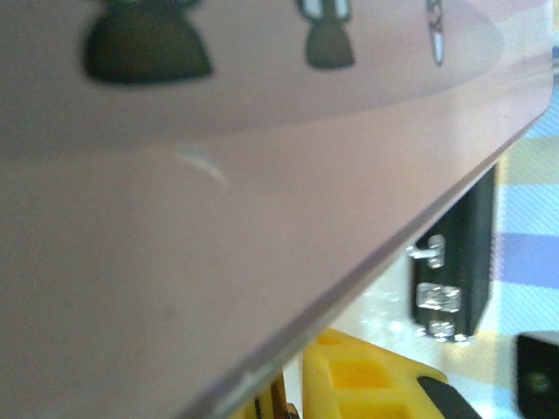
Operator: Can you estimate how far point (478, 381) is from point (508, 177)?
A. 37.9 in
B. 61.3 in
C. 23.4 in
D. 14.4 in
Robot: D
Operator: Can you estimate how far point (426, 270) is from point (362, 305)?
A. 5.4 in
B. 10.5 in
C. 20.5 in
Robot: A
Operator: Can you estimate how far point (477, 230) is from point (532, 316)?
A. 12.7 in
B. 20.5 in
Robot: A
Operator: how far away is point (532, 316) from the camera in this shot
A. 22.1 in
B. 34.0 in
Robot: A
Operator: Quick one: depth of point (477, 230)?
A. 9.6 in
B. 6.4 in
C. 4.2 in
D. 14.5 in
Robot: D
Operator: What is the distance between the camera and point (508, 177)?
A. 24.5 in
B. 44.8 in
Robot: A
Operator: Could you estimate how much farther point (426, 248) is from the camera than point (362, 305)?
A. 1.6 in
B. 2.3 in
C. 4.9 in
D. 3.4 in
Robot: D
Operator: camera to point (426, 270) distance pls
A. 9.0 in
B. 5.4 in
C. 15.2 in
D. 25.5 in
Robot: C
